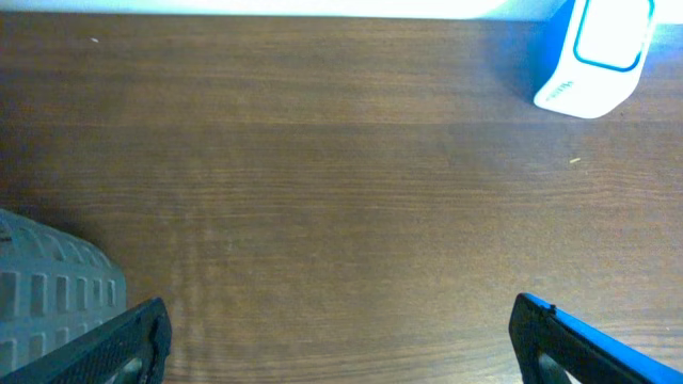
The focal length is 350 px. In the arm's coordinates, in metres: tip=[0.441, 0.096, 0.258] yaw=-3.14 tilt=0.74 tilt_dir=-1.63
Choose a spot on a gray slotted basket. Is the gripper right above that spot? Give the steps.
Gray slotted basket: pixel (62, 283)
Going straight down, the gripper lands at: (325, 297)
Error right in the picture: about -0.180 m
Error up in the picture: about 0.008 m
Picture right, in the arm's axes = (cos(yaw), sin(yaw)) = (cos(-3.14), sin(-3.14)) = (-1.000, -0.002)
Picture up, in the arm's axes = (-sin(yaw), cos(yaw)) = (0.002, -1.000)
Move = error right * picture right + error up * picture up = -0.180 * (-1.000, -0.002) + 0.008 * (0.002, -1.000) = (0.180, -0.008) m
Goal = tip + move = (0.441, 0.096) + (0.180, -0.008) = (0.621, 0.088) m
Length of the move = sqrt(0.180^2 + (-0.008)^2) = 0.180 m
Lined up (within 0.02 m)? 0.180 >= 0.02, so no
